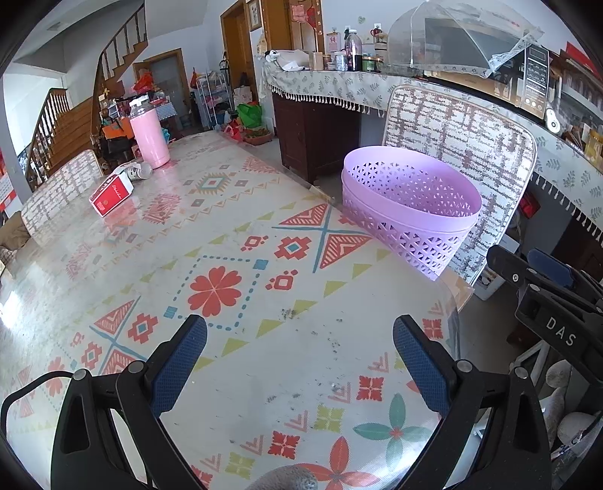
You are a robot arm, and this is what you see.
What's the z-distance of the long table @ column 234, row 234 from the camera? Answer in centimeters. 25.2 cm.
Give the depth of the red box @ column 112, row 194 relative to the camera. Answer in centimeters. 33.5 cm.
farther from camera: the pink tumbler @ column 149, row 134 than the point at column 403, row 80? no
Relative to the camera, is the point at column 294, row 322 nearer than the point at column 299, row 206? yes
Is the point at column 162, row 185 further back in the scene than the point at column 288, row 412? yes
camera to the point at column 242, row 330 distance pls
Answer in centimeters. Roughly 17.0 cm from the viewpoint.
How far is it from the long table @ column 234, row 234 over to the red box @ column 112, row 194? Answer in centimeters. Best guess: 32.1 cm.
